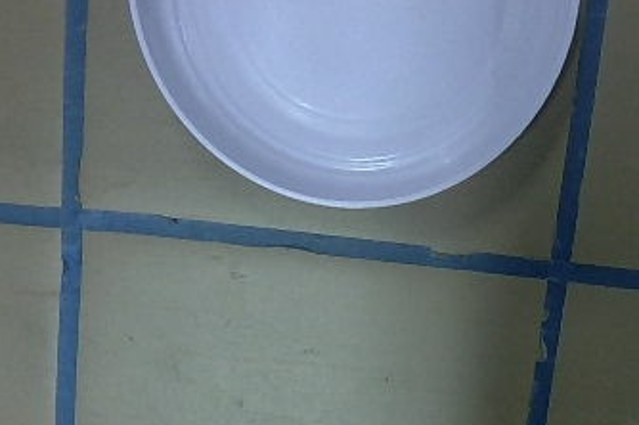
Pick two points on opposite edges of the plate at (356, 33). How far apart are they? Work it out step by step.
Real span ~ 19.5 cm
Edges: (138, 39), (571, 39)
Apparent span = 571 - 138 = 433 px
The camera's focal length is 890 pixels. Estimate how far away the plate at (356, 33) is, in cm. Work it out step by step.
Distance = focal length * real span / apparent span = 890 * 19.5 / 433 = 40.1 cm
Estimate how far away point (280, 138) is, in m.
0.42
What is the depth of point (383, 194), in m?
0.42
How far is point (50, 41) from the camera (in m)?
0.42
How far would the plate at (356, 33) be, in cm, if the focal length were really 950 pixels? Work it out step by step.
Distance = focal length * real span / apparent span = 950 * 19.5 / 433 = 42.8 cm
